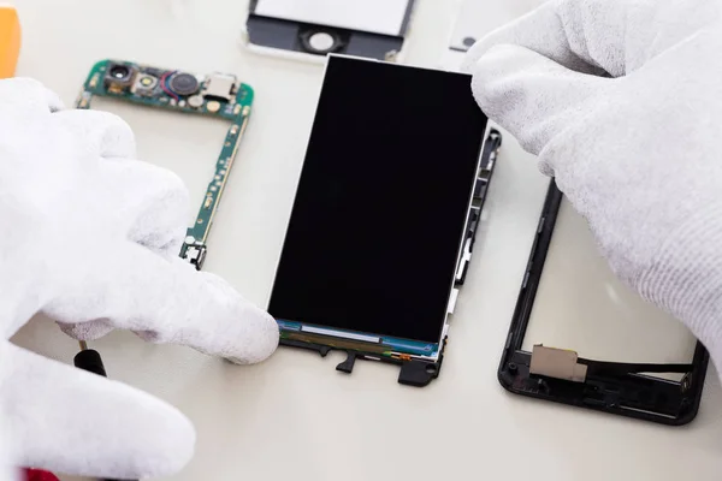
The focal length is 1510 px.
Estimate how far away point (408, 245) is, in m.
0.526
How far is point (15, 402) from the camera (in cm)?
40.1
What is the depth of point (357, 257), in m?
0.526
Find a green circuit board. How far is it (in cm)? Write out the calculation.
Position in the image: (182, 101)
Edges: (134, 63), (223, 190)
Size in the image = sqrt((223 - 134)^2 + (190 - 63)^2) = 155 px
Real size ≈ 6.0 cm
Distance from the camera = focal length * real size / size in the image = 1510 * 6.0 / 155 = 58.5 cm
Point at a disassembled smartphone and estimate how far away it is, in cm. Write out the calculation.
Position in the image: (384, 217)
Edges: (350, 370), (413, 67)
Size in the image = sqrt((413 - 350)^2 + (370 - 67)^2) = 309 px
Real size ≈ 10.8 cm
Distance from the camera = focal length * real size / size in the image = 1510 * 10.8 / 309 = 52.8 cm
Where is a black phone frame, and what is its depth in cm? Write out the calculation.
Position in the image: (596, 384)
Edges: (519, 295), (680, 425)
Size in the image = sqrt((680 - 519)^2 + (425 - 295)^2) = 207 px
Real size ≈ 7.0 cm
Distance from the camera = focal length * real size / size in the image = 1510 * 7.0 / 207 = 51.1 cm
